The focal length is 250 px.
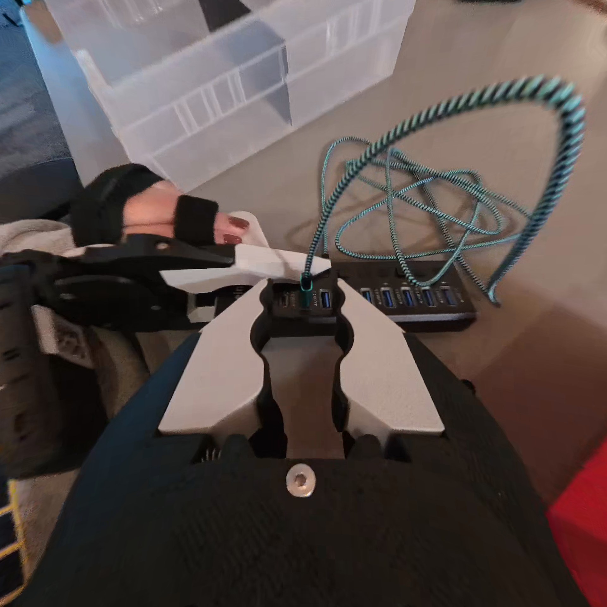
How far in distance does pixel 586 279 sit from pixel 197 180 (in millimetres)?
344

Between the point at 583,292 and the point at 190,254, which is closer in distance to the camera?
the point at 190,254

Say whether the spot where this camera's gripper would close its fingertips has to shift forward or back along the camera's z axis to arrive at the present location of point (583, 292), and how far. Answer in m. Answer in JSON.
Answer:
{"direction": "forward", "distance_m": 0.036}

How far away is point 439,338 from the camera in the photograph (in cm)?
19.1

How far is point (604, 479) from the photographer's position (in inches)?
5.24

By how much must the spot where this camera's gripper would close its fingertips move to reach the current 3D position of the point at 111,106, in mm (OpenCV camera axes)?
(-127, -118, 16)

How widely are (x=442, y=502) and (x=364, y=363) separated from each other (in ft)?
0.128

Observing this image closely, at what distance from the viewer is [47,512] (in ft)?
0.557

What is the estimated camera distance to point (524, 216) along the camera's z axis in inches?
8.41

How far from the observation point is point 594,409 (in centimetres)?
16.6

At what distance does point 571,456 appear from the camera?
0.522 feet

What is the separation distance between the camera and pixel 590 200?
21.1cm

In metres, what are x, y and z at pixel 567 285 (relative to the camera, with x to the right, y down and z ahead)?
(0.200, -0.014, 0.192)

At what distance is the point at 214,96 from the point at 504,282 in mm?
270

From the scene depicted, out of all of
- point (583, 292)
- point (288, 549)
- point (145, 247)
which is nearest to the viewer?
point (288, 549)

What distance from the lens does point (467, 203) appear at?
0.223 m

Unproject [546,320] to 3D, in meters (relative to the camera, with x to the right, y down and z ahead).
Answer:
(0.177, 0.013, 0.186)

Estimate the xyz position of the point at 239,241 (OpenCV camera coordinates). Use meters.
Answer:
(-0.042, -0.041, 0.165)

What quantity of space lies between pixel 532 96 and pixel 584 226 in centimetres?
22.2

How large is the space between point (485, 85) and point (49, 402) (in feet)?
1.411

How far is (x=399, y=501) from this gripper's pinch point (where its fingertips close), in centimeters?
11.9

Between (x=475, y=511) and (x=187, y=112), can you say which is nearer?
(x=475, y=511)

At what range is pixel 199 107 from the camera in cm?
20.1

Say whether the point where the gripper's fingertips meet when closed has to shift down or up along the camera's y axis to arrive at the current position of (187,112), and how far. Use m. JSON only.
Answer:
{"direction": "up", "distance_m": 0.136}

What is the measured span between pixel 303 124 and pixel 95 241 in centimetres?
23.6

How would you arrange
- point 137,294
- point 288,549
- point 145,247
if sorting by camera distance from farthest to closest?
point 137,294 > point 145,247 > point 288,549
